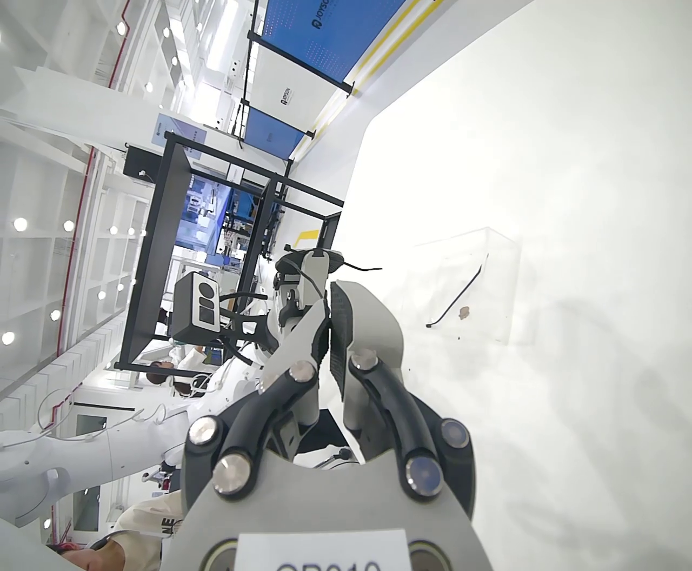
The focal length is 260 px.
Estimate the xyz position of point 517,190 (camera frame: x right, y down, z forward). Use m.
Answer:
(0.172, -0.078, 0.241)

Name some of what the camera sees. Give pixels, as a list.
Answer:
- clear plastic box [503,281]

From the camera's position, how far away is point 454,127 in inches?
13.49

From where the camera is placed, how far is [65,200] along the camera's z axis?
284.2 centimetres

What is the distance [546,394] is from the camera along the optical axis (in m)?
0.181

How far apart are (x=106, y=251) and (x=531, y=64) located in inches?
185.65

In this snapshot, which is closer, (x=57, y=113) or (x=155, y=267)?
(x=155, y=267)

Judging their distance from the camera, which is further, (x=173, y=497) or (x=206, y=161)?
(x=206, y=161)

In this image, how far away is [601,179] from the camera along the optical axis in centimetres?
17.9

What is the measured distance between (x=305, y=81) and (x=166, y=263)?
2.483 m

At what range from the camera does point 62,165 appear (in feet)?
8.629

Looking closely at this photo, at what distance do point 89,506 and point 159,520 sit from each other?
4.110m

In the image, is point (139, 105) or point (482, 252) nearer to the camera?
point (482, 252)

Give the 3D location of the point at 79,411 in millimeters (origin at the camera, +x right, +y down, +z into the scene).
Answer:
(-3221, 1741, 3034)

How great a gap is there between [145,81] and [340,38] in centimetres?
267.4

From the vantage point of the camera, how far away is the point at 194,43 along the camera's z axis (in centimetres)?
328.7

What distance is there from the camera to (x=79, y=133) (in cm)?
196.1

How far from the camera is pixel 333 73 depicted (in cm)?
225.5
